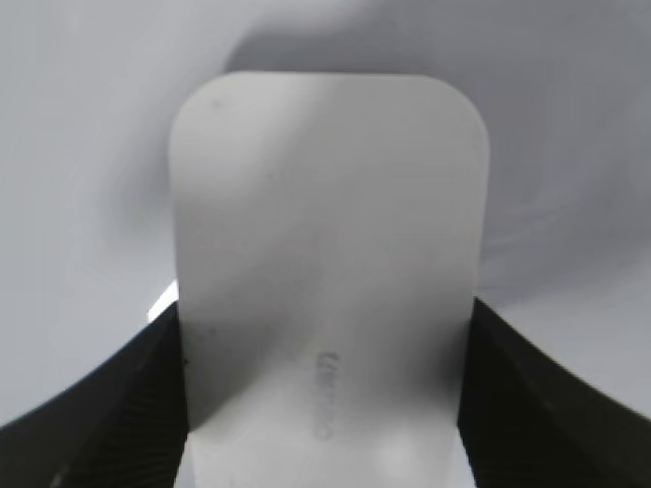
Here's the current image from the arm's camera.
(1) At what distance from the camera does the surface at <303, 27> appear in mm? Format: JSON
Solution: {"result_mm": 125}
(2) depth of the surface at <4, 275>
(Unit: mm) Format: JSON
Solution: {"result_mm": 160}
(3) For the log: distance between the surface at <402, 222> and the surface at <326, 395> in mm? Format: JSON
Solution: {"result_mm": 42}
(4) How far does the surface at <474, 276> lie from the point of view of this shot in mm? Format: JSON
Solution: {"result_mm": 105}
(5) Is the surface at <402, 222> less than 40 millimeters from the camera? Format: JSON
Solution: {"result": false}
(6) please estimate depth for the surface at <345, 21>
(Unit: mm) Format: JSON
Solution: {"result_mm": 124}
